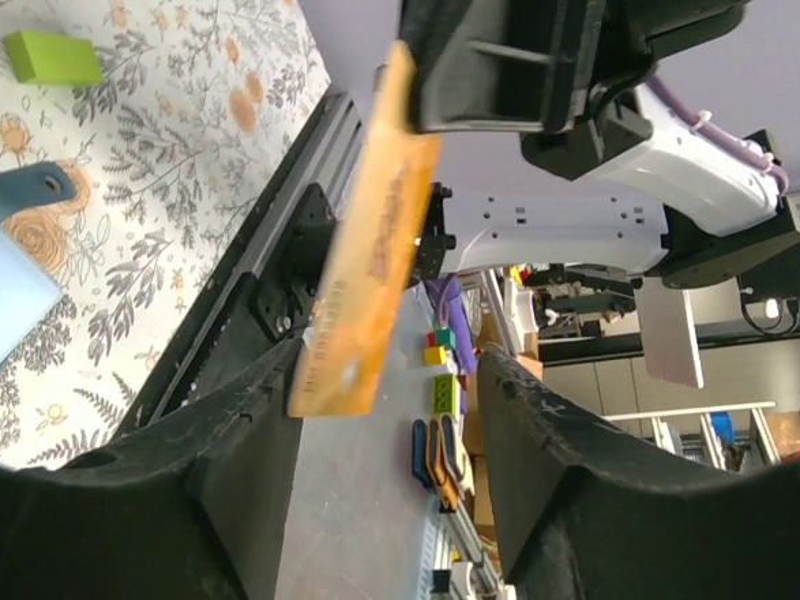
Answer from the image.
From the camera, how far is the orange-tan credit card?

~136 millimeters

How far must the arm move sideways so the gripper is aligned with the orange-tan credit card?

4 millimeters left

